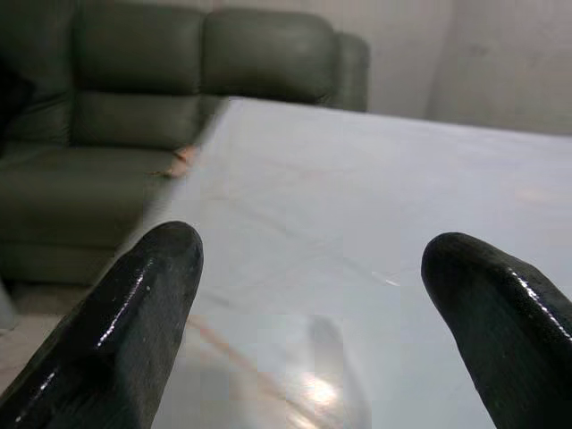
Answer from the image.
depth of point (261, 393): 0.16 meters
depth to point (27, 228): 0.95 meters
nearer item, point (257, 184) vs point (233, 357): point (233, 357)
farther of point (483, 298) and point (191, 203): point (191, 203)
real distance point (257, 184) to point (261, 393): 0.24 meters
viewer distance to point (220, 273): 0.23 meters
